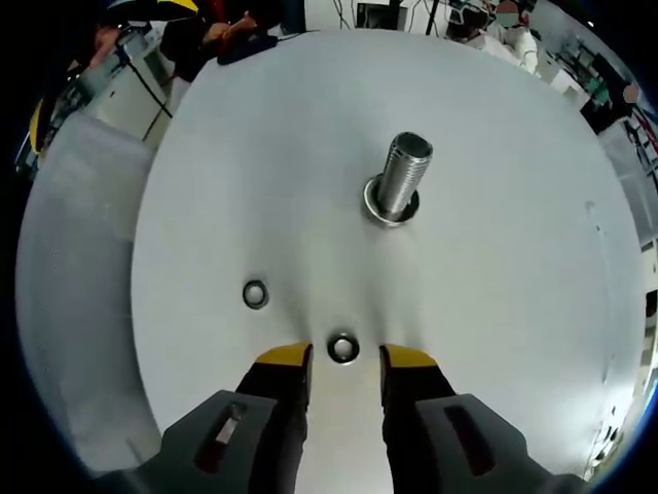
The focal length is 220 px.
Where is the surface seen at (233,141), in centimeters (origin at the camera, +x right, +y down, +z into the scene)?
(-9.6, -10.3, 16.8)

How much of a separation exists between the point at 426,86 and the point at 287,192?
0.211 metres

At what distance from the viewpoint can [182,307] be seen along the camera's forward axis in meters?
0.130

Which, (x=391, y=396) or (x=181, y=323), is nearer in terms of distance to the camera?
(x=391, y=396)

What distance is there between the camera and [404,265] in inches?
5.27

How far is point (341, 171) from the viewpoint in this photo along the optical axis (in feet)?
0.503

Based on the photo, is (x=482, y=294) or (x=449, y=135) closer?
(x=482, y=294)

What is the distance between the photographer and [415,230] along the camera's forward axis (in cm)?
14.0

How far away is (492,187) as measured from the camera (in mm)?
149

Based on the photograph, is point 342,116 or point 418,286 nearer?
point 418,286

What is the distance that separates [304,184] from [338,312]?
0.299 feet

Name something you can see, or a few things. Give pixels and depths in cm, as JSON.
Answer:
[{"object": "bolt", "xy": [396, 179], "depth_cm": 9.6}, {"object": "loose washer", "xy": [342, 348], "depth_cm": 12.2}]

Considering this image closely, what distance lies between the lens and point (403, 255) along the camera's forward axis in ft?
0.444

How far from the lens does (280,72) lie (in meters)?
0.202

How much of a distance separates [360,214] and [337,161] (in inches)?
1.90

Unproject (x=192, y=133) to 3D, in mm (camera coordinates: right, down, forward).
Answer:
(-162, -134, 179)

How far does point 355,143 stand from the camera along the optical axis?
0.527ft

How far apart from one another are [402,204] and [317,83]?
18.5cm
